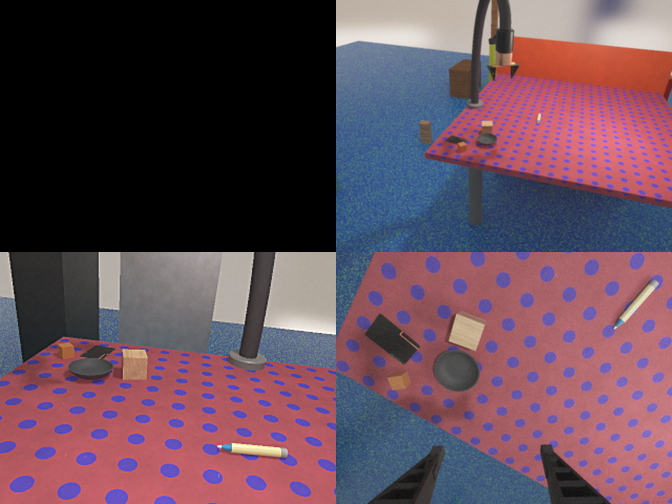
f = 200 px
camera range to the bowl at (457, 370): 39.9 centimeters
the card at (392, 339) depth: 37.5 centimeters
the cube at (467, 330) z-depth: 32.5 centimeters
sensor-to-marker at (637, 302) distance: 34.6 centimeters
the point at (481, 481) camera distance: 177.7 centimeters
